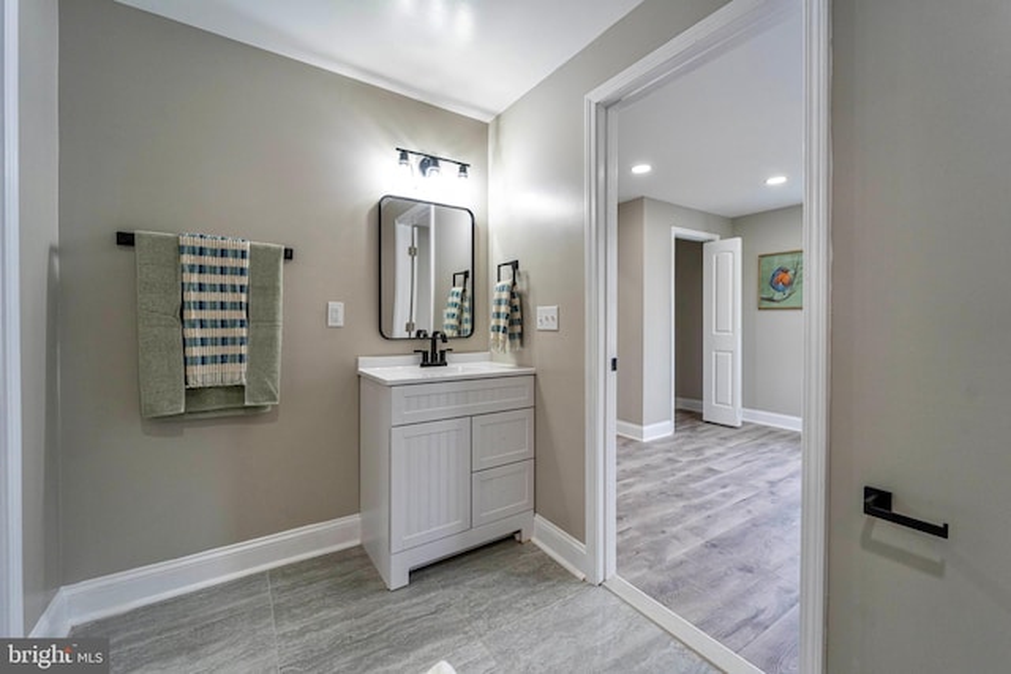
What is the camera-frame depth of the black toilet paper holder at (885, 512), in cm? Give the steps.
Opposite edges: (862, 498), (949, 526)
Physical size across the line of sight ≈ 22.0 cm
Size in pixels = √((949 − 862)² + (526 − 498)²) = 91 px
Focal length ≈ 410 px
Depth = focal length × physical size / size in pixels = 410 × 22.0 / 91 = 99.1 cm
